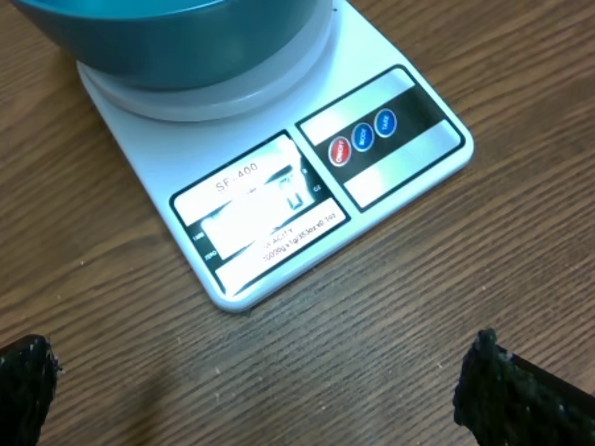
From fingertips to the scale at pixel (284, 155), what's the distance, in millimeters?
Roughly 129 mm.
